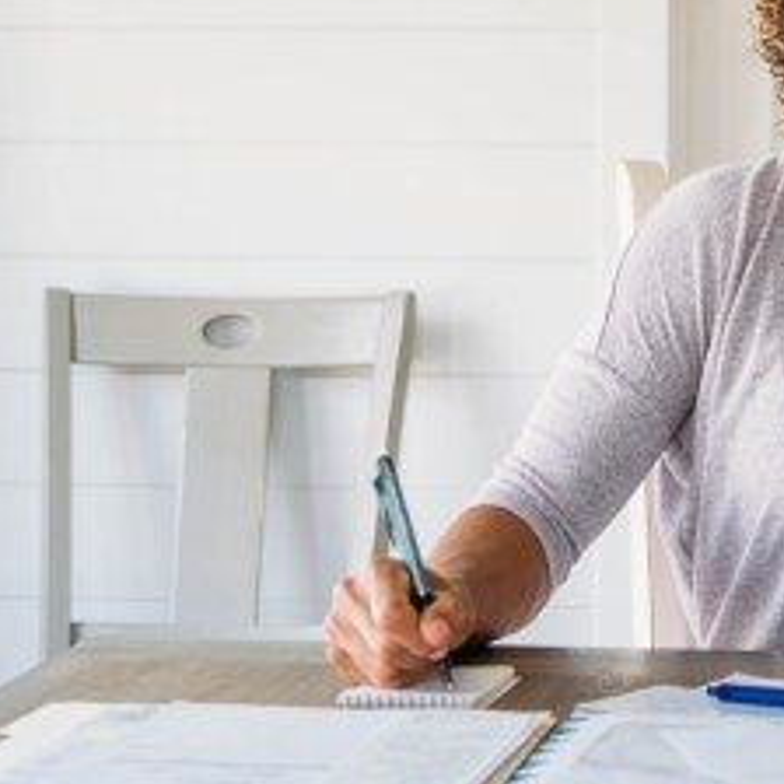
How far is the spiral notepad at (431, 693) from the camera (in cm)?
127.0
